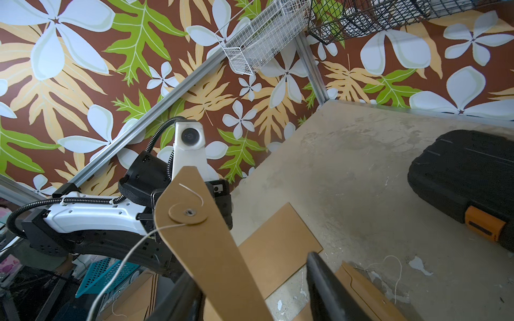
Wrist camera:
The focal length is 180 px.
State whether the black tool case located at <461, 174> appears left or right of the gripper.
Looks like right.
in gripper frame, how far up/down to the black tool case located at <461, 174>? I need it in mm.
You'd move 69 mm down.
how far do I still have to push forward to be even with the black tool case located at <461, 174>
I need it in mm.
Estimated 203 mm.
